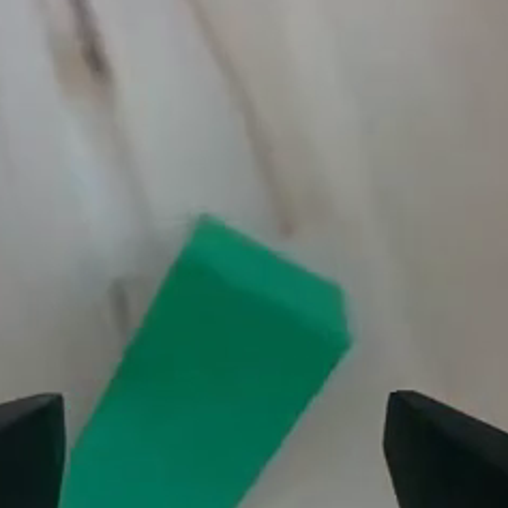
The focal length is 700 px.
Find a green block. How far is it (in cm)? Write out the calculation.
Position in the image: (238, 344)
Edges: (120, 366), (275, 449)
Span in the image = sqrt((275 - 120)^2 + (449 - 366)^2) = 176 px
Actual span: about 2.8 cm
Depth = focal length * actual span / span in the image = 700 * 2.8 / 176 = 11.1 cm
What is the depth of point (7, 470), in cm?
8.1
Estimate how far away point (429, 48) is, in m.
0.129
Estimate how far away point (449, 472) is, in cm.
8.7
